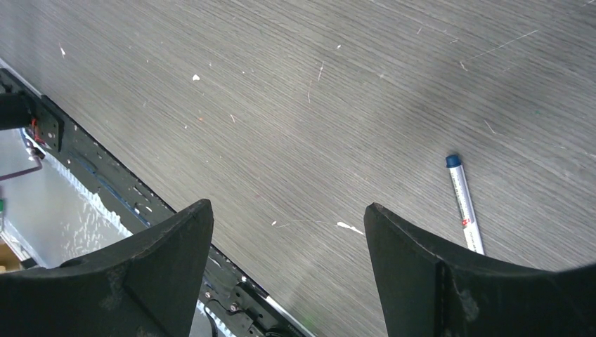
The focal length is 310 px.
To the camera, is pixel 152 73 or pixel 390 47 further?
pixel 152 73

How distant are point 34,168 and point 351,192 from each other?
0.675 metres

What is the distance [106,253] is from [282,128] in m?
0.232

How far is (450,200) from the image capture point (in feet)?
0.799

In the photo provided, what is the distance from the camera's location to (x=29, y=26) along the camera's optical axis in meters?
0.483

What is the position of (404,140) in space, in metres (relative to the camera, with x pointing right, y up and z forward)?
(0.090, 0.026, 0.248)

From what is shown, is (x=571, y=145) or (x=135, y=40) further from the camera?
(x=135, y=40)

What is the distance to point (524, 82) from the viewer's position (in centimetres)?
19.9

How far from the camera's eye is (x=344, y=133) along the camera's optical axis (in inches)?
10.70

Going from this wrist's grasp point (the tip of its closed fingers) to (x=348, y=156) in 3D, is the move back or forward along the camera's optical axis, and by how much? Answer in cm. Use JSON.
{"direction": "forward", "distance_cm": 12.7}

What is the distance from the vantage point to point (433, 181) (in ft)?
0.806

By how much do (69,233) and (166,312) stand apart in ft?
2.272

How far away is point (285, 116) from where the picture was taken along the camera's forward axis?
0.973 feet

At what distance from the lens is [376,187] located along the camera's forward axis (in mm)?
272

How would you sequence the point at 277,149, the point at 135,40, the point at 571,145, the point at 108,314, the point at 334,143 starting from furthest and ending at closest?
1. the point at 135,40
2. the point at 277,149
3. the point at 334,143
4. the point at 571,145
5. the point at 108,314

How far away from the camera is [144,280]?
82 mm

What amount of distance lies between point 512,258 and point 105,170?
549mm

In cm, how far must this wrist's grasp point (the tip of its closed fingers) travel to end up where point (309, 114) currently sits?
15.3

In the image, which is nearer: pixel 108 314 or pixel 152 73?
pixel 108 314

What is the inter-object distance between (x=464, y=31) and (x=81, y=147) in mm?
568

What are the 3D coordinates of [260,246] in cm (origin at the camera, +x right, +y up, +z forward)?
(-4.1, -8.9, 36.6)

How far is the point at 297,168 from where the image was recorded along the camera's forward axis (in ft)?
1.007

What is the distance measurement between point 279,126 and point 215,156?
3.92 inches

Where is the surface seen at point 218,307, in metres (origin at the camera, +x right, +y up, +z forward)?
(-0.108, -0.194, 0.433)

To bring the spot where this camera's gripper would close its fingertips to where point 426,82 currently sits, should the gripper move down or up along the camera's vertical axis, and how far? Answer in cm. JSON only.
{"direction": "up", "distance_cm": 8.6}

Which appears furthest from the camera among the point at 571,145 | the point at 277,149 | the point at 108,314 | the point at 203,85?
the point at 203,85

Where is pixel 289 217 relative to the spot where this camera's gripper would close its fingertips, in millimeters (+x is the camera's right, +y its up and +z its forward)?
(-2, -31, 181)
